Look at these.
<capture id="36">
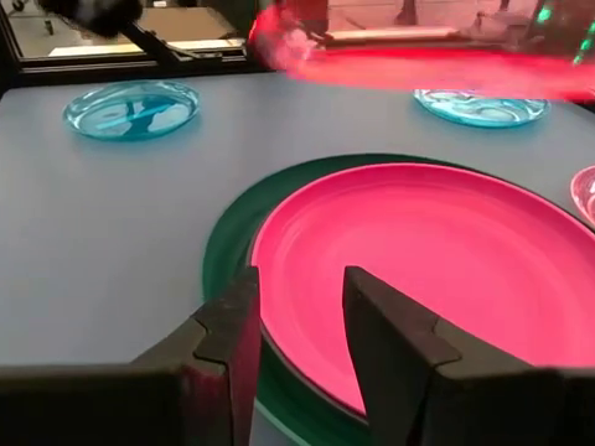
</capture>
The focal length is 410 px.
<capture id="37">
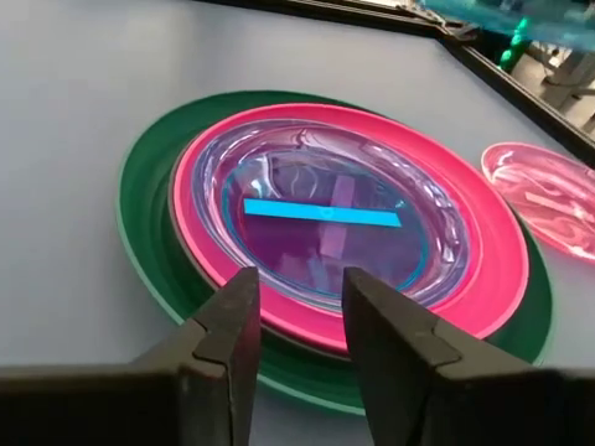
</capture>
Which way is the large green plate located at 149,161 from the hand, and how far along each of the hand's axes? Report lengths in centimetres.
7.8 left, 0.9 up and 12.7 forward

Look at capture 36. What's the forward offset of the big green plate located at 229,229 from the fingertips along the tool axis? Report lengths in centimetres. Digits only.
14.1

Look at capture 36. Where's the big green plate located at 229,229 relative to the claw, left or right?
left

